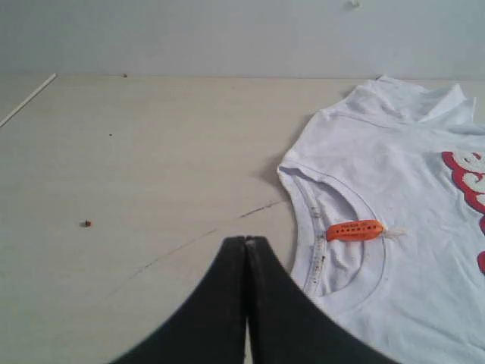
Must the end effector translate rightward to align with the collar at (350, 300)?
yes
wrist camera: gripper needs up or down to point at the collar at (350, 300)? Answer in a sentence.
In my own camera frame, to point at the collar at (350, 300) I have to go down.
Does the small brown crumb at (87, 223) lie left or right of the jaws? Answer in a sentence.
Measured against the claw, the small brown crumb at (87, 223) lies left.
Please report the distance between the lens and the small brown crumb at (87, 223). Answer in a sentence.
In this image, the depth of the small brown crumb at (87, 223) is roughly 37.0 centimeters.
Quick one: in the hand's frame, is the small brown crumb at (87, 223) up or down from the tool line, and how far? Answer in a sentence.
The up/down move of the end effector in its own frame that lines it up with the small brown crumb at (87, 223) is 11.2 centimeters down.
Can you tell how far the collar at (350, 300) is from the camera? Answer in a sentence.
The depth of the collar at (350, 300) is 29.9 centimeters.
